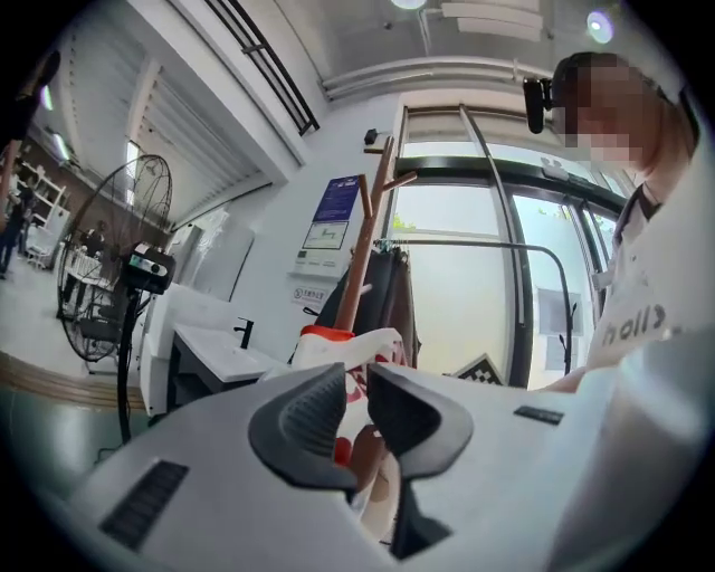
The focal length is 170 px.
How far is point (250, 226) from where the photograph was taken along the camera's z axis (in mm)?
1518

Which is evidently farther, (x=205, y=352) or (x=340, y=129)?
(x=340, y=129)

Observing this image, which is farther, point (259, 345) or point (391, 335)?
point (259, 345)

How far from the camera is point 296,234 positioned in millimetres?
1180

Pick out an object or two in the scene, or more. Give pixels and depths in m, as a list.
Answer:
- garment (358, 353): 0.212 m
- pole (363, 246): 0.345 m

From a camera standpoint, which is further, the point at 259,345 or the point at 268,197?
the point at 268,197

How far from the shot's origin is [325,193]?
4.020 ft

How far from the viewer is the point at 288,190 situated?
1.483 metres

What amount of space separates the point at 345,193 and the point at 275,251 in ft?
2.235

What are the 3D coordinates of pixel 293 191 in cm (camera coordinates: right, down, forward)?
(-59.3, -83.7, 143.7)

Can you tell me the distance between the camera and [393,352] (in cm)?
23.2

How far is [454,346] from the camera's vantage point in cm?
89.8

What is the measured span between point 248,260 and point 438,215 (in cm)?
165.9

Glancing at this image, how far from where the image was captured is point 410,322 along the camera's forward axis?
19.05 inches

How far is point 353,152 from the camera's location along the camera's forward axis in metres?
1.353

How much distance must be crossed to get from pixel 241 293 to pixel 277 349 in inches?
24.28

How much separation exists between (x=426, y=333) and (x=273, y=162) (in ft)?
6.478

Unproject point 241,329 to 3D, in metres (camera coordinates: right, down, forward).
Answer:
(-0.696, 0.300, 0.894)
